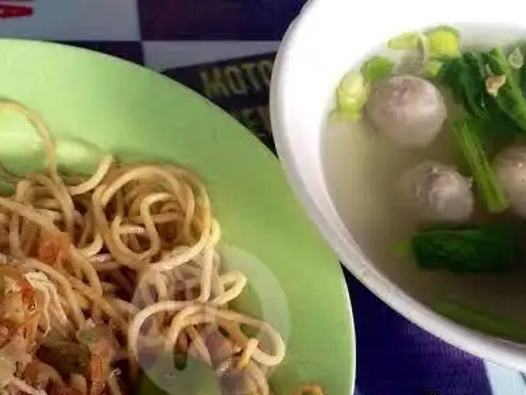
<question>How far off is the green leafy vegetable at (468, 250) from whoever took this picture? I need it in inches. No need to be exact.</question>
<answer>19</answer>
